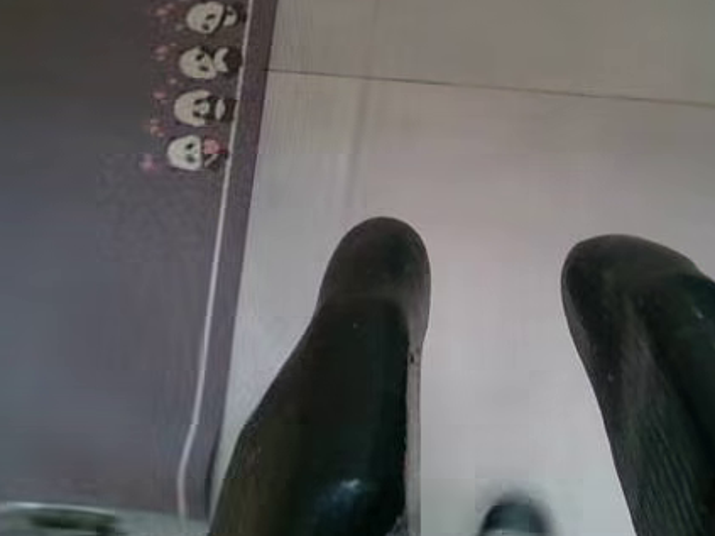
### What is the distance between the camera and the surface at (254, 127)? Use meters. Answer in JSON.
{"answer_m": 0.730}

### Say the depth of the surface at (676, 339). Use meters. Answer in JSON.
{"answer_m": 0.065}

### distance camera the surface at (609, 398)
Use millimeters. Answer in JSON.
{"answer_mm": 84}

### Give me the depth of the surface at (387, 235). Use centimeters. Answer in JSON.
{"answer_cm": 9.7}

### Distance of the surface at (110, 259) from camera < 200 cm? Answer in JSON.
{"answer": true}

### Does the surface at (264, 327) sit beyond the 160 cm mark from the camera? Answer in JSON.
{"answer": false}

